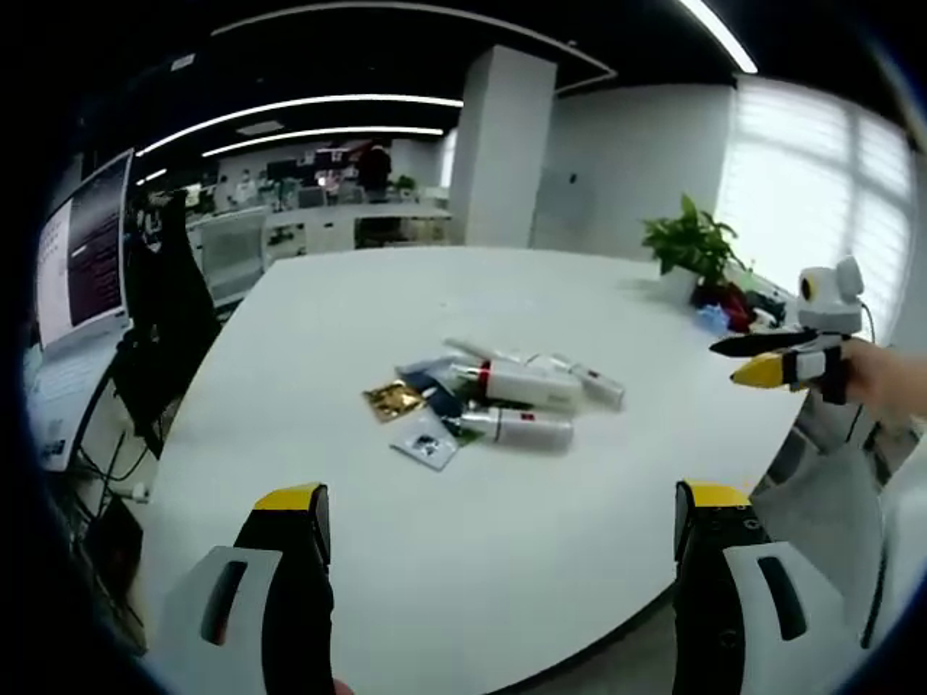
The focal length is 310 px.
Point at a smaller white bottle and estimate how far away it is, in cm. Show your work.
Pixel: (500, 380)
Edge pixels: (453, 373), (582, 393)
Span in the image = √((582 − 453)² + (393 − 373)²) = 131 px
Physical span ≈ 16.2 cm
Depth = focal length × physical span ÷ span in the image = 310 × 16.2 ÷ 131 = 38.3 cm
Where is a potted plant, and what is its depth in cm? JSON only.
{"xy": [690, 246], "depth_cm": 79.9}
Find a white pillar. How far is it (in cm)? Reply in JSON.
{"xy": [503, 126], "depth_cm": 219.6}
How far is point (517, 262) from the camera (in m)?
1.027
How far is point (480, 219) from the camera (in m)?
2.701
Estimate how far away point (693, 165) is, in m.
1.703
